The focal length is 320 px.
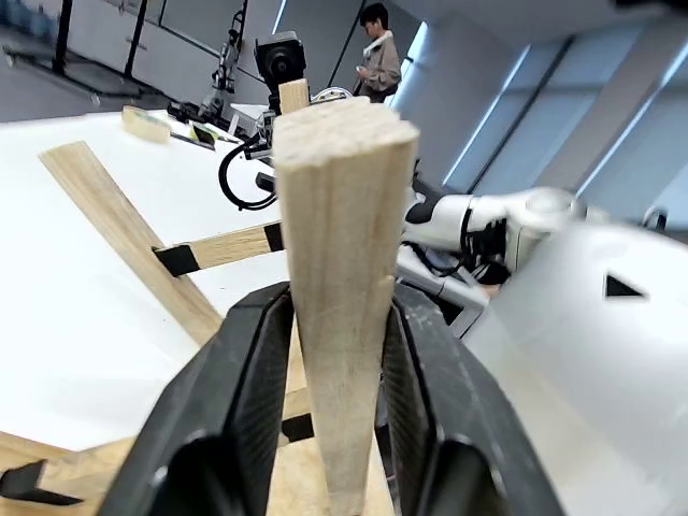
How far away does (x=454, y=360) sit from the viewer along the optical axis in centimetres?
6.2

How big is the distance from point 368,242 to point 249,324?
3.2 cm

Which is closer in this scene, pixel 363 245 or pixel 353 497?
pixel 363 245

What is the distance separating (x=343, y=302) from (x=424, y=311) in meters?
0.019

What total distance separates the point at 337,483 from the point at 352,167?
12.7 cm

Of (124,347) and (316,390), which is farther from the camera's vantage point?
(124,347)

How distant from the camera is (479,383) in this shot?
0.059 metres

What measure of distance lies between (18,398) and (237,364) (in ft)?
0.969

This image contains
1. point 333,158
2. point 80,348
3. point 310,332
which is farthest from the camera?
point 80,348

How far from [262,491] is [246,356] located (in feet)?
0.097

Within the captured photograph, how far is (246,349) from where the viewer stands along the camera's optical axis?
65 millimetres

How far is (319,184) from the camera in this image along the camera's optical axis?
63 millimetres

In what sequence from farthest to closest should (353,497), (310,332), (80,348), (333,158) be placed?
(80,348) → (353,497) → (310,332) → (333,158)

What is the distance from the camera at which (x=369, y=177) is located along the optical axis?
0.207ft

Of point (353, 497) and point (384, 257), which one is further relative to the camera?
point (353, 497)

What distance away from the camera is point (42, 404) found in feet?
0.804

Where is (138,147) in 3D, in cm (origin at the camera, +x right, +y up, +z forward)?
(-48.4, 30.0, 77.0)

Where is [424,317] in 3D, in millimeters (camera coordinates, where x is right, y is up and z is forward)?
(18, -10, 74)

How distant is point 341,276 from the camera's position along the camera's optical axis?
7.5 cm

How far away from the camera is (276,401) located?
0.265ft

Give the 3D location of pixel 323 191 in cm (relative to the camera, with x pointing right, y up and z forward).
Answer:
(-0.4, 1.6, 6.4)

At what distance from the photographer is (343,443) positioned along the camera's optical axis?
0.386 ft

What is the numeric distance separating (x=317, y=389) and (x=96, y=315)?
34.4cm
